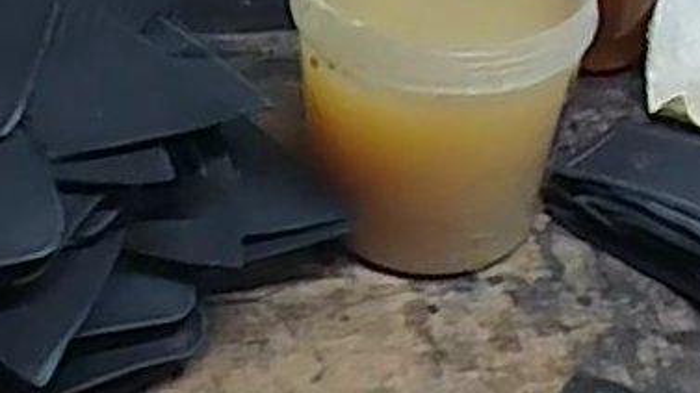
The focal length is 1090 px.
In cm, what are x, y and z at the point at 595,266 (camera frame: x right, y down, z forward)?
(11.2, 3.2, 48.9)

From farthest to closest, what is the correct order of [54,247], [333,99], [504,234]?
[504,234] > [333,99] > [54,247]

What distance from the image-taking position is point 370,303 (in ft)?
1.546

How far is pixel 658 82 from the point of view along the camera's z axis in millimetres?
566

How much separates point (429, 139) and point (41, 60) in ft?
0.497

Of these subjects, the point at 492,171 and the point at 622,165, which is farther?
the point at 622,165

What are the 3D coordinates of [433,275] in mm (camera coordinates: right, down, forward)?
(37, 35, 478)

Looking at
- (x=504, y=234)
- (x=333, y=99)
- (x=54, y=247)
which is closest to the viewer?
(x=54, y=247)

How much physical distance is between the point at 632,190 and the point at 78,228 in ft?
0.778

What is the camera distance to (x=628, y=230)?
47.6 cm

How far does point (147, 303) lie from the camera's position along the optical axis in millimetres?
423

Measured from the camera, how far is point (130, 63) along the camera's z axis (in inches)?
16.64

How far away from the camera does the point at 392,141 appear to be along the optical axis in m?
0.423

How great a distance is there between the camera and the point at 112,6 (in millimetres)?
444

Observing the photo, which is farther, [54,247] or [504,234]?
[504,234]

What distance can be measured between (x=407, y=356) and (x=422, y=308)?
2.7 centimetres

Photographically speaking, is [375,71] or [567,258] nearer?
[375,71]

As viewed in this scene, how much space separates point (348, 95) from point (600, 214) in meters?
0.139

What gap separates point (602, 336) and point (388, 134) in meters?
0.131

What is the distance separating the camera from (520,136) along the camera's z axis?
17.17 inches

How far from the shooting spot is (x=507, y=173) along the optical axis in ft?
1.472

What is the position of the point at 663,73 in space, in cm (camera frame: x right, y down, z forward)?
(16.7, -6.6, 56.7)
